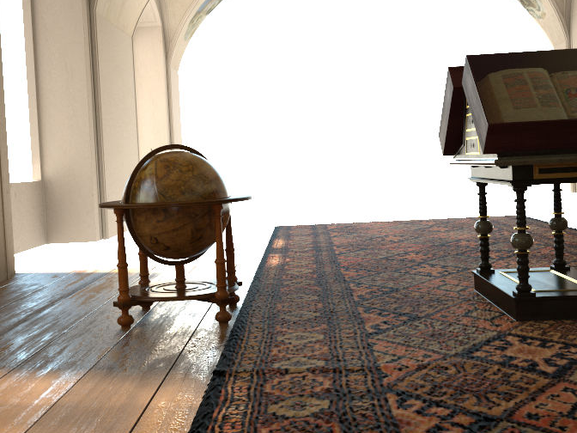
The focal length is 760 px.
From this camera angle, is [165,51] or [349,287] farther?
[165,51]

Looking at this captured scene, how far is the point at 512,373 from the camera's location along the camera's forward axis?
4.27m

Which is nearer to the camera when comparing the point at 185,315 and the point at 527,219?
the point at 185,315

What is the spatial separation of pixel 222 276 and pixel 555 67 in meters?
2.91

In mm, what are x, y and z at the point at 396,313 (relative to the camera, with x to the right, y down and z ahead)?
(835, 750, 6013)

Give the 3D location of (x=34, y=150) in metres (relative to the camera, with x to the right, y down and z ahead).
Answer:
(-4.51, -1.16, 13.28)

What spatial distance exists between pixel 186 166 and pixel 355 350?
2100 millimetres

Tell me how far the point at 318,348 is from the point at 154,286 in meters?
2.07

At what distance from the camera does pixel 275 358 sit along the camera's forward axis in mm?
4762

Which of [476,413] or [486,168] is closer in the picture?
[476,413]

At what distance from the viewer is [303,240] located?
1183 cm

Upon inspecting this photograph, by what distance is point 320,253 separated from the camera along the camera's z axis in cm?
1001

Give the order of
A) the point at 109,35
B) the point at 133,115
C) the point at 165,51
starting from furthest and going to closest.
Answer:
1. the point at 165,51
2. the point at 133,115
3. the point at 109,35

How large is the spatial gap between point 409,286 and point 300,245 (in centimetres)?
404

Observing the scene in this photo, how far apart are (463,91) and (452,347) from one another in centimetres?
235

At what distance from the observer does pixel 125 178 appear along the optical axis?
51.0 feet

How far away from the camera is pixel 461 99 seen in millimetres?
6352

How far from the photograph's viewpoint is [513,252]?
30.5ft

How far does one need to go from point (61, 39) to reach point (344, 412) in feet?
36.7

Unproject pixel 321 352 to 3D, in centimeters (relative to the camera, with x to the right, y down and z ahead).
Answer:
(21, 86, 488)

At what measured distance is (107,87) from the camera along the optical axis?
47.1 ft

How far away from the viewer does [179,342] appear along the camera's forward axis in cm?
543

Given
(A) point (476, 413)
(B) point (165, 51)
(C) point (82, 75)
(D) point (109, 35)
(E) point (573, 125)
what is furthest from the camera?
(B) point (165, 51)
